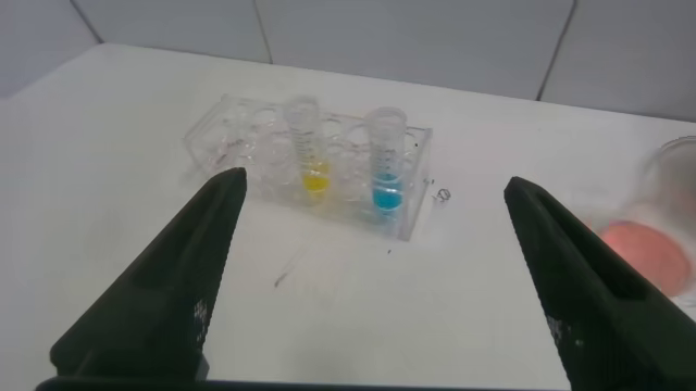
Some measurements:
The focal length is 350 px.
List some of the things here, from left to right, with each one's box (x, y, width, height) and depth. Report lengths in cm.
1. tube with yellow liquid: [283, 96, 47, 105], 28.9 cm
2. tube with blue liquid: [365, 108, 42, 105], 26.6 cm
3. clear container with red liquid: [598, 137, 98, 170], 31.9 cm

